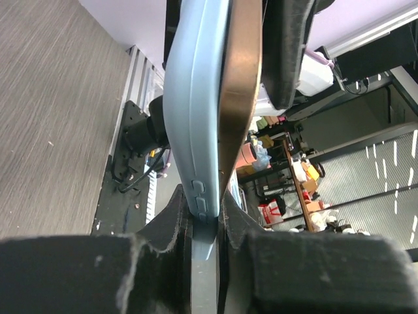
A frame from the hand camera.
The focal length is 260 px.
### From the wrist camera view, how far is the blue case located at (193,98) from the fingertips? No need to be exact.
0.09 m

